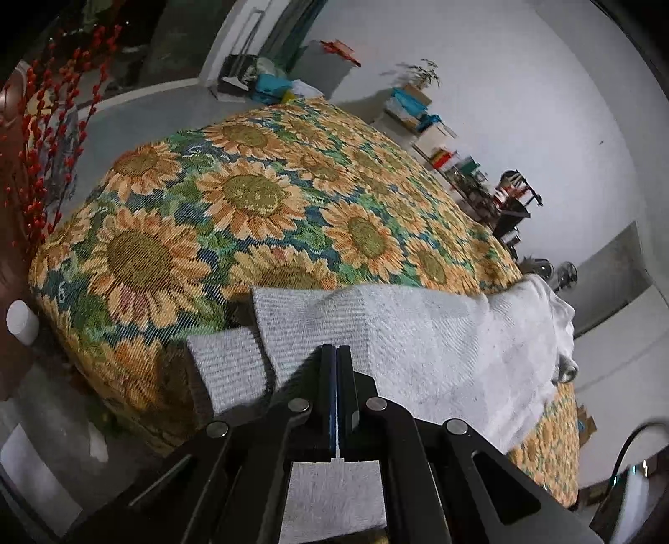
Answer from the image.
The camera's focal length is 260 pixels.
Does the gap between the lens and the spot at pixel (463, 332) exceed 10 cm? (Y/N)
Y.
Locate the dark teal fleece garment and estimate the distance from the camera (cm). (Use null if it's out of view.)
null
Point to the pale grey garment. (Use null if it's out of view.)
(418, 335)
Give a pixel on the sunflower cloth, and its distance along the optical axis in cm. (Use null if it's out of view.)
(251, 197), 18 cm
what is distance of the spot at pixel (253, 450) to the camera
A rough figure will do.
About 6 cm from the camera.
